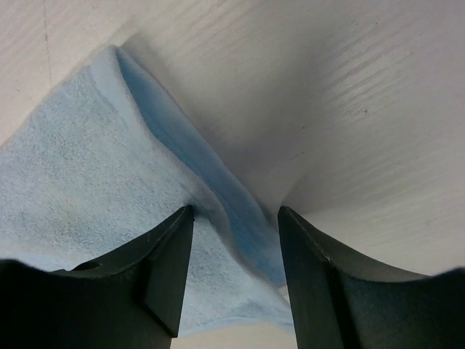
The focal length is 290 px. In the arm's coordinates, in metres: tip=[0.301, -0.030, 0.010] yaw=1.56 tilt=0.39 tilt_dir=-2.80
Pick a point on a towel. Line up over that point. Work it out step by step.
Towel: pixel (107, 158)
Going straight down, the gripper lands at: (235, 213)
Offset right in the picture: about -0.063 m
Offset up in the picture: about 0.029 m
Picture right, in the arm's axes = (cos(yaw), sin(yaw)) = (cos(1.56), sin(1.56)) = (0.011, 1.000)
Picture up, in the arm's axes = (-sin(yaw), cos(yaw)) = (-1.000, 0.011)
Move = offset right * picture right + offset up * picture up = -0.063 * (0.011, 1.000) + 0.029 * (-1.000, 0.011) = (-0.030, -0.063) m
Target = tip + move = (0.301, -0.030) + (-0.030, -0.063) = (0.271, -0.093) m
Distance to move = sqrt((-0.030)^2 + (-0.063)^2) = 0.070 m
Already lined up (within 0.02 m)? 0.070 >= 0.02, so no
